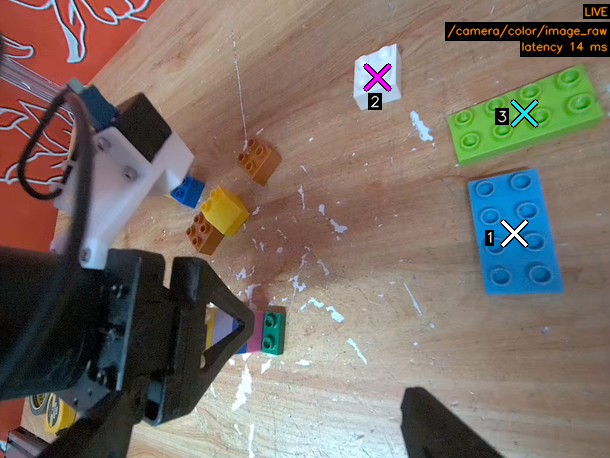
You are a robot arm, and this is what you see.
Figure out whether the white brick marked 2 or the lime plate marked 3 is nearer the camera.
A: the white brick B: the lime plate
B: the lime plate
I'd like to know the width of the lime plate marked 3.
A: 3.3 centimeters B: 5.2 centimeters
A: 3.3 centimeters
